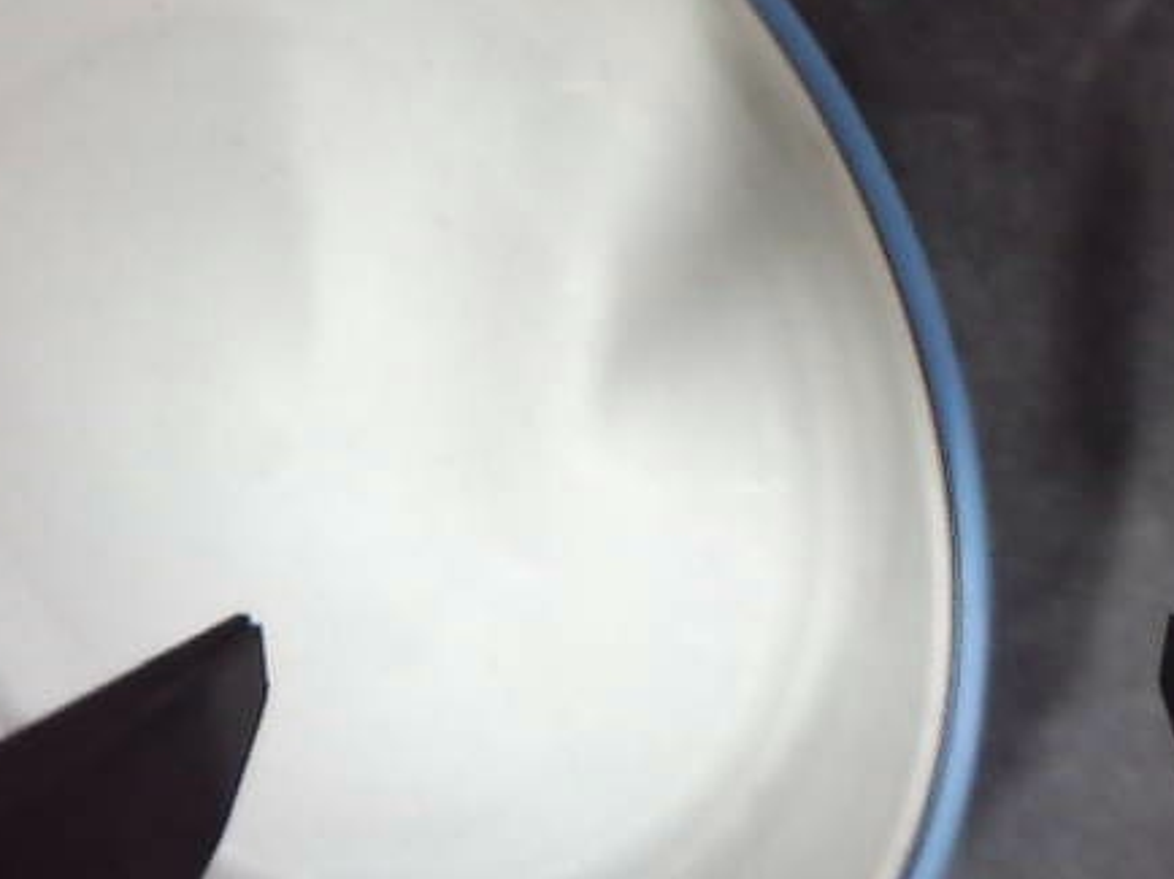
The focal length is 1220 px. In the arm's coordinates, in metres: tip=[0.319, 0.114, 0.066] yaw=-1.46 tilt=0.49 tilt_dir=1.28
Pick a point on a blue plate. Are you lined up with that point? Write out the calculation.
Blue plate: pixel (921, 366)
Going straight down, the gripper lands at: (834, 555)
Gap right in the picture ≈ 0.010 m
Gap up in the picture ≈ 0.025 m
Picture right, in the arm's axes = (cos(yaw), sin(yaw)) = (cos(-1.46), sin(-1.46)) = (0.111, -0.994)
Picture up, in the arm's axes = (-sin(yaw), cos(yaw)) = (0.994, 0.111)
Move = gap right × picture right + gap up × picture up = 0.010 × (0.111, -0.994) + 0.025 × (0.994, 0.111) = (0.026, -0.007) m
Target = tip + move = (0.319, 0.114) + (0.026, -0.007) = (0.345, 0.107) m
Length of the move = √(0.026² + (-0.007)²) = 0.027 m
Lined up (within 0.02 m)? 0.027 ≥ 0.02, so no
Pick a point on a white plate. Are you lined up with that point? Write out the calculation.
White plate: pixel (366, 252)
Going straight down, the gripper lands at: (834, 555)
Gap right in the picture ≈ -0.074 m
Gap up in the picture ≈ 0.033 m
Picture right, in the arm's axes = (cos(yaw), sin(yaw)) = (cos(-1.46), sin(-1.46)) = (0.111, -0.994)
Picture up, in the arm's axes = (-sin(yaw), cos(yaw)) = (0.994, 0.111)
Move = gap right × picture right + gap up × picture up = -0.074 × (0.111, -0.994) + 0.033 × (0.994, 0.111) = (0.025, 0.077) m
Target = tip + move = (0.319, 0.114) + (0.025, 0.077) = (0.344, 0.191) m
Length of the move = √(0.025² + 0.077²) = 0.081 m
Lined up (within 0.02 m)? 0.081 ≥ 0.02, so no
